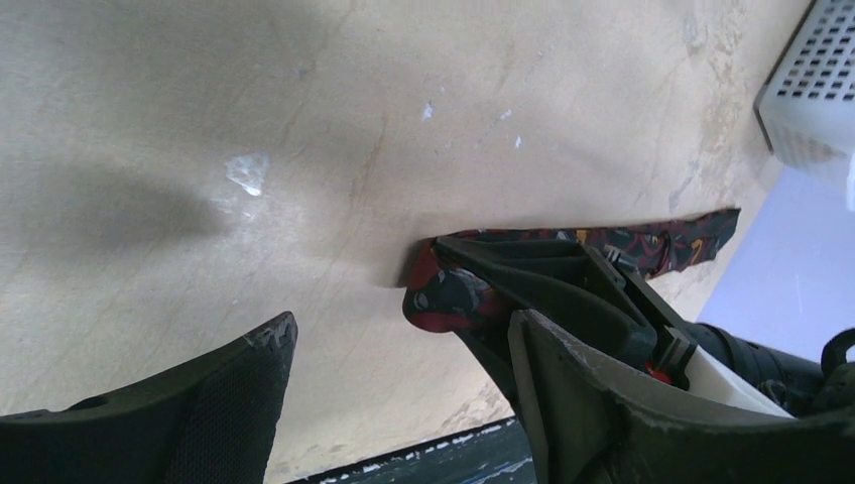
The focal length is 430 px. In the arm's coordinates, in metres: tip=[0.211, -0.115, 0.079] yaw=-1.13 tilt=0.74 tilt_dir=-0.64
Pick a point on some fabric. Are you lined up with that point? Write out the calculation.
Fabric: pixel (453, 301)
Going straight down, the gripper lands at: (319, 241)
Error right in the picture ≈ 0.048 m
Error up in the picture ≈ -0.034 m
Picture right, in the arm's axes = (cos(yaw), sin(yaw)) = (cos(-1.13), sin(-1.13)) = (0.427, -0.904)
Picture up, in the arm's axes = (-sin(yaw), cos(yaw)) = (0.904, 0.427)
Move = error right × picture right + error up × picture up = 0.048 × (0.427, -0.904) + (-0.034) × (0.904, 0.427) = (-0.010, -0.058) m
New position = tip + move = (0.211, -0.115) + (-0.010, -0.058) = (0.201, -0.173) m
Length of the move = √((-0.010)² + (-0.058)²) = 0.059 m
Lined up (within 0.02 m)? 0.059 ≥ 0.02, so no
